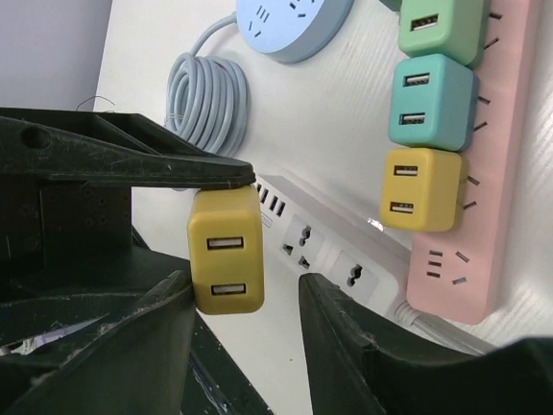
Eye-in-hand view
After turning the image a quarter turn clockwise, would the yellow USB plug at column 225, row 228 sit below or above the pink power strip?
above
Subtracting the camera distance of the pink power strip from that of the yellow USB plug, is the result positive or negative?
negative
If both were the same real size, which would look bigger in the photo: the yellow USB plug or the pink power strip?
the yellow USB plug
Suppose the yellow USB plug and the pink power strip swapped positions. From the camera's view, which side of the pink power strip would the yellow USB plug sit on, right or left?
right
